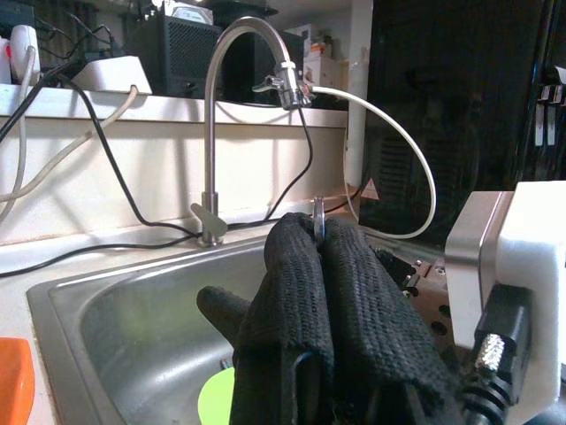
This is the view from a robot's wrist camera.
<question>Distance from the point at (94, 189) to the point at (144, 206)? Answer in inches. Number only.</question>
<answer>3.2</answer>
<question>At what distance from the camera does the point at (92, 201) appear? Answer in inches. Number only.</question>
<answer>21.0</answer>
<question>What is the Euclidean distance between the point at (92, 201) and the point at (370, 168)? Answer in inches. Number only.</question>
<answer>19.8</answer>
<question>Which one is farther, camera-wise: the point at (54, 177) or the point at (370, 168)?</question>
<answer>point at (370, 168)</answer>
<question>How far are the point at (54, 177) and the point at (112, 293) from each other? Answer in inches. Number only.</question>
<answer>7.4</answer>
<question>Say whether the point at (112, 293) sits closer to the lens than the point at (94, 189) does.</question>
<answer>Yes</answer>
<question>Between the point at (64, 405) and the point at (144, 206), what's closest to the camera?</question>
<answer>point at (64, 405)</answer>
